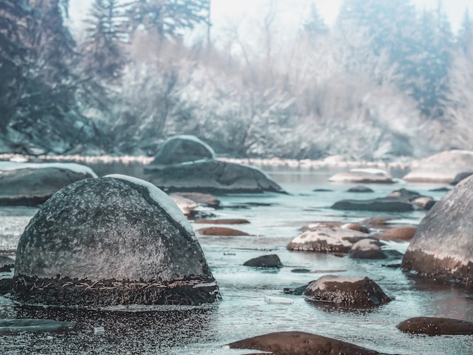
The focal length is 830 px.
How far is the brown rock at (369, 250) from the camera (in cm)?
717.2
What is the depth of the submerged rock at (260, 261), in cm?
648.8
